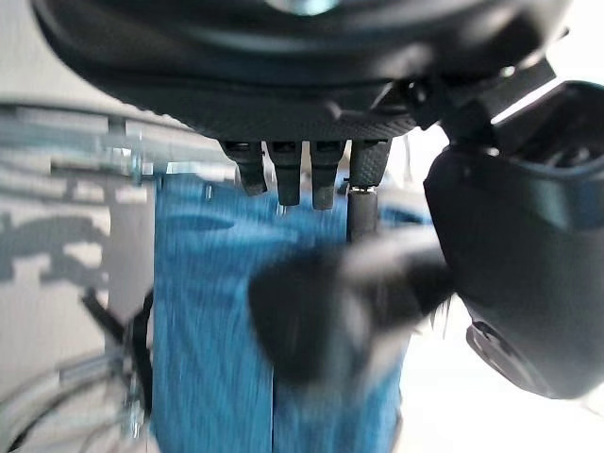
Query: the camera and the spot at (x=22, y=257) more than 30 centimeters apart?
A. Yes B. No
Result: A. Yes
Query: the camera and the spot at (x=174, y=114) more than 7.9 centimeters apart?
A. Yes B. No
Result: B. No
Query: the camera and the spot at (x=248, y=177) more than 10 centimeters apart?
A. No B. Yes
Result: B. Yes
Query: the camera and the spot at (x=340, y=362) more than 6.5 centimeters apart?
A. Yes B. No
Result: A. Yes
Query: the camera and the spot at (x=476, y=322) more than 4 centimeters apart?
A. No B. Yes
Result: B. Yes
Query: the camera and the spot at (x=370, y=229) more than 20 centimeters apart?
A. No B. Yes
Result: A. No
